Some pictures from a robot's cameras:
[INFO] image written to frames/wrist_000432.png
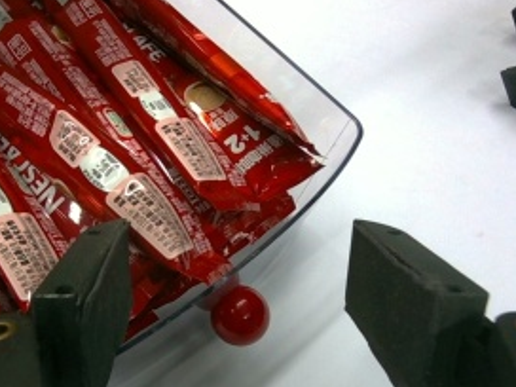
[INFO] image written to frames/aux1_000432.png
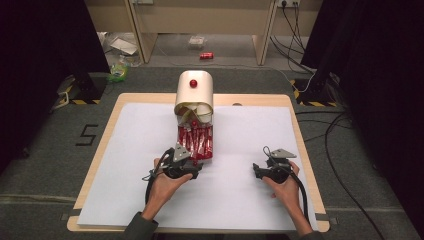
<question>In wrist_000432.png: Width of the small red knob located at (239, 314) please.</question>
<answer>1.7cm.</answer>
